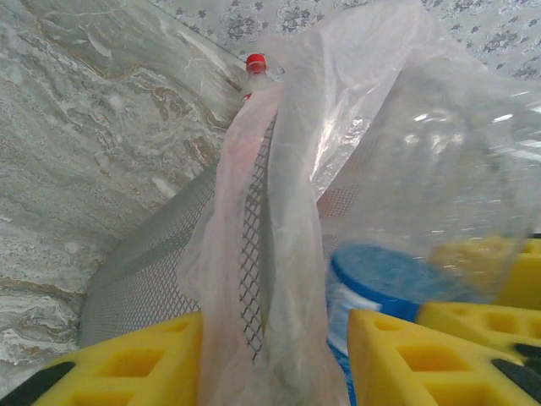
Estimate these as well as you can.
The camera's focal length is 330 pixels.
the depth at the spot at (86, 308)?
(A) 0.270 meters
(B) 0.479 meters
(A) 0.270 meters
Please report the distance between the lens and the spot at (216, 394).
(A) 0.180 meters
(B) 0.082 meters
(B) 0.082 meters
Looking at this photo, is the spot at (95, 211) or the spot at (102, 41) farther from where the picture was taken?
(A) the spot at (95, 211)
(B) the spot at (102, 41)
(B) the spot at (102, 41)
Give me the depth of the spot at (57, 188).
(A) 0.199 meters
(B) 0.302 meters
(B) 0.302 meters
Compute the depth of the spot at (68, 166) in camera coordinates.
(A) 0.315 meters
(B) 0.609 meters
(A) 0.315 meters
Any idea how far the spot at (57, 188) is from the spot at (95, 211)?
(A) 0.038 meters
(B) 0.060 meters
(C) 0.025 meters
(A) 0.038 meters
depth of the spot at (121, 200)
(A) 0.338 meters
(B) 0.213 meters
(A) 0.338 meters
